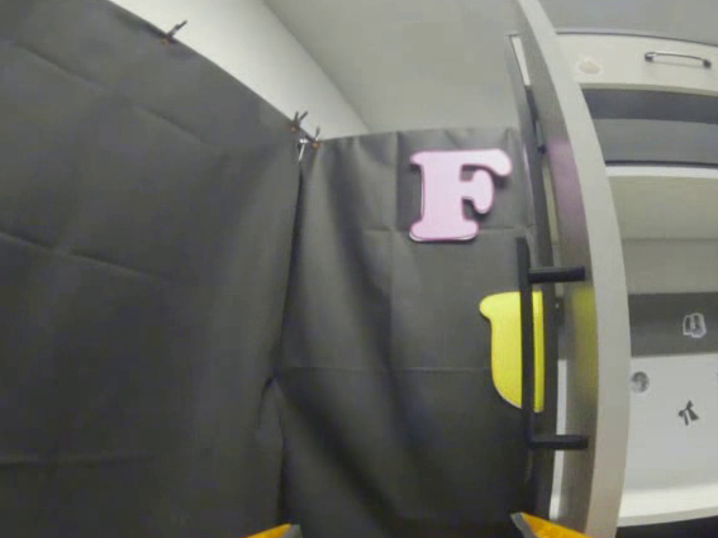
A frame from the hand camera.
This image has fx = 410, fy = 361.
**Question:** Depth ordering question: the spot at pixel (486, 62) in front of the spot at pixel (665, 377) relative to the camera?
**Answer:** no

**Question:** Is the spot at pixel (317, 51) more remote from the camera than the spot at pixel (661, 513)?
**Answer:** yes

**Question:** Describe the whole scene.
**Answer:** Dark fabric hangs across the left and middle of the view, held up by clips along its top edge, with a pink letter F and a partly hidden yellow shape against it. On the right, a pale door with a black bar handle is seen nearly edge-on, next to a white unit with shelves and a drawer. Two gripper fingertips with orange-yellow parts show at the bottom.

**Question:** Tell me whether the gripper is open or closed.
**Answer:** The gripper is open, with its two fingertips apart at the bottom edge of the view.

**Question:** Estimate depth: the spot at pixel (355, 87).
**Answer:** 279 centimetres

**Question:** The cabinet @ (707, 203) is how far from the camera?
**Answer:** 43 centimetres

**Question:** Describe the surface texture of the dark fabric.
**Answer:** The fabric has visible fold creases and loose wrinkles running across it.

